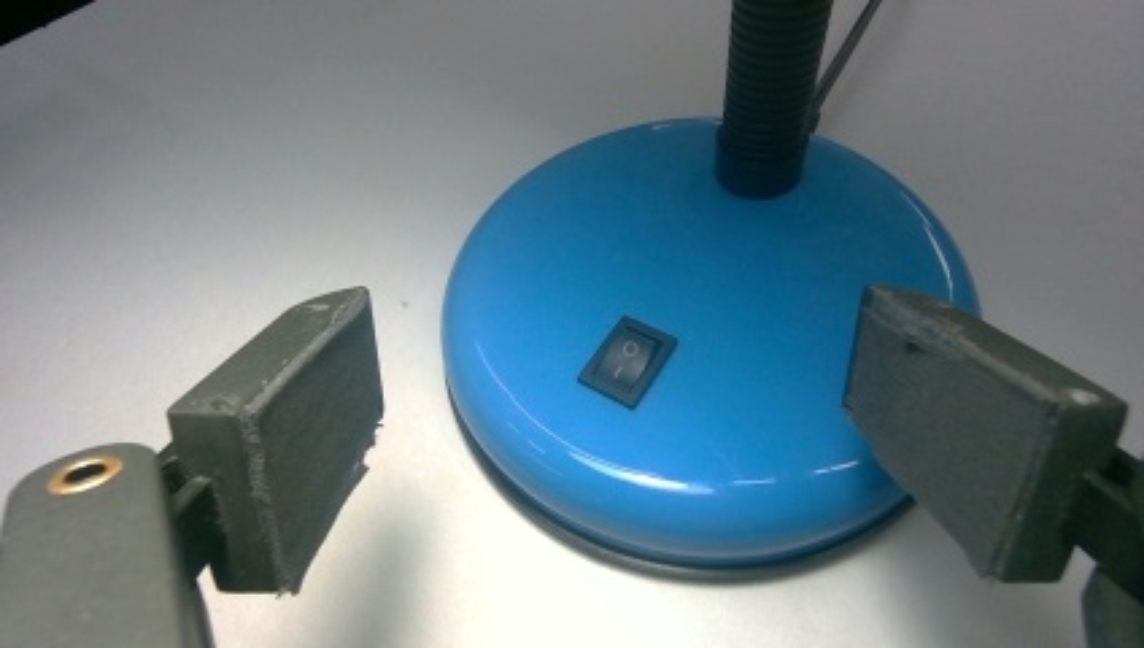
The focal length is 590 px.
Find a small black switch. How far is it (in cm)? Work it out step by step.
Location: (630, 357)
Edges: (604, 344), (653, 377)
Span in the image = √((653 − 604)² + (377 − 344)²) = 59 px
Physical span ≈ 1.4 cm
Depth = focal length × physical span / span in the image = 590 × 1.4 / 59 = 14.0 cm
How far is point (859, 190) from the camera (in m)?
0.159
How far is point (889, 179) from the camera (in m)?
0.161
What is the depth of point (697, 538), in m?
0.120
